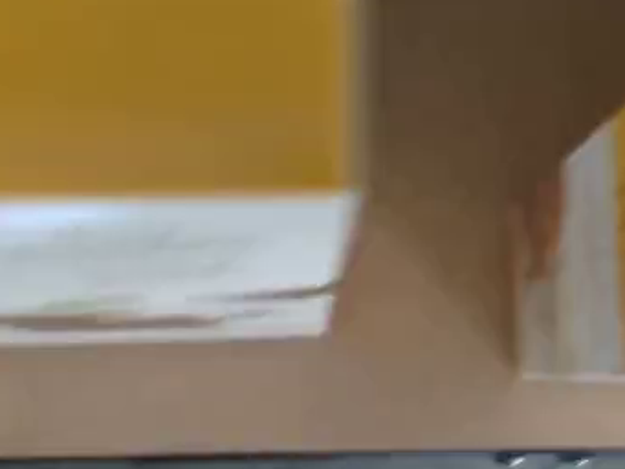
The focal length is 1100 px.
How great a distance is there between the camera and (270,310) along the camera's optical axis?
0.647 ft

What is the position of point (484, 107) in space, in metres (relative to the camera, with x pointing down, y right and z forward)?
(-0.034, 0.046, 0.293)

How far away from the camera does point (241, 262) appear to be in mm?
137

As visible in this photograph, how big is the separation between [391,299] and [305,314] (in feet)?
0.251

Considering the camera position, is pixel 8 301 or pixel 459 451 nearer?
pixel 8 301

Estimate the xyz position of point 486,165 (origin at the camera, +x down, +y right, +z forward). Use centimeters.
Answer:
(-1.8, 4.6, 29.1)

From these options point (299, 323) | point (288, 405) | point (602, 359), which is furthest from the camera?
point (288, 405)

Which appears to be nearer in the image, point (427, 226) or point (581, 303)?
point (581, 303)

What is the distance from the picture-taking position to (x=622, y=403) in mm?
282

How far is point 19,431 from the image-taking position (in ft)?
0.928

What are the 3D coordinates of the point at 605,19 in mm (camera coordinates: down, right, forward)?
(-58, 79, 296)

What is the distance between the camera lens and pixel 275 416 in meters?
0.283

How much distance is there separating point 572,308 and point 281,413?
0.092 metres

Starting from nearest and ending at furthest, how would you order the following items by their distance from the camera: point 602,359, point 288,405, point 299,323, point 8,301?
point 8,301, point 602,359, point 299,323, point 288,405

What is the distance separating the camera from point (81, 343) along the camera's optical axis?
0.285 metres

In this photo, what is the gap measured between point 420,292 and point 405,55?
6.4 centimetres

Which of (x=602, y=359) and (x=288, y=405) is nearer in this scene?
(x=602, y=359)

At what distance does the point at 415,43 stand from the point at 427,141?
0.027 meters

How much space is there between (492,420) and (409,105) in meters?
0.086

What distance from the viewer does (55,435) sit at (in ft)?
0.927

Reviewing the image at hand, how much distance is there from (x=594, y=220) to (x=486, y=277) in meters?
0.085

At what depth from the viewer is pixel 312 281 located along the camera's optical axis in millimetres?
156

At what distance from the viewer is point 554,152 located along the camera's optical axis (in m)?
0.291
